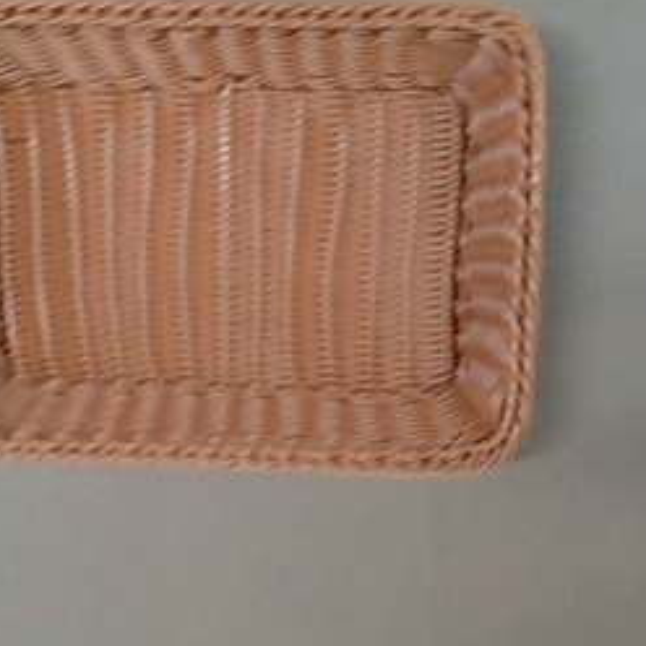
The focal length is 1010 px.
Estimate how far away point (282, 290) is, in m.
0.593
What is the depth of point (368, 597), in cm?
63.3
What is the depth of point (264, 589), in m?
0.635
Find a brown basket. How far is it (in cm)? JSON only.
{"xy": [212, 230], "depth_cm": 58.8}
